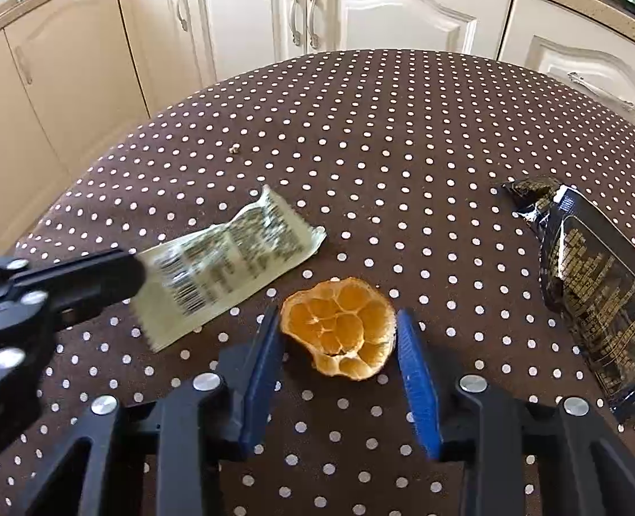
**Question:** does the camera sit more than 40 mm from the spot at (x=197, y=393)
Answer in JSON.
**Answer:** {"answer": true}

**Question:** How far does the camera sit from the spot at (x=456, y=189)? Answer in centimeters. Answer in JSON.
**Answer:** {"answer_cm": 16.6}

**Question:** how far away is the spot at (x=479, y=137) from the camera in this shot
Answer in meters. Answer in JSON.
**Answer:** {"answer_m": 0.193}

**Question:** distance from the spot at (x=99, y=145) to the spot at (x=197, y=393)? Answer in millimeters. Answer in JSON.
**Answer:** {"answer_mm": 1395}

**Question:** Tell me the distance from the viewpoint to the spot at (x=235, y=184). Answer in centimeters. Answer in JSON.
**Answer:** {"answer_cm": 16.9}

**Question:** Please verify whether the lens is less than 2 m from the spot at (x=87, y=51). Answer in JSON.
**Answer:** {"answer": true}

